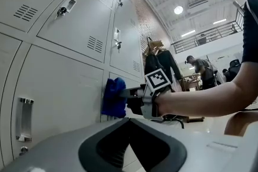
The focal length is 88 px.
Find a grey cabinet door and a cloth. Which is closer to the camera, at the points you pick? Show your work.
Grey cabinet door: pixel (58, 98), depth ≈ 20.4 cm
Cloth: pixel (113, 98), depth ≈ 31.3 cm
Compare the depths: 20.4 < 31.3
Closer to the camera: grey cabinet door
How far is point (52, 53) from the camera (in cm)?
21.5
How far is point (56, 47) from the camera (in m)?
0.227
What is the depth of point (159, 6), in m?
3.502
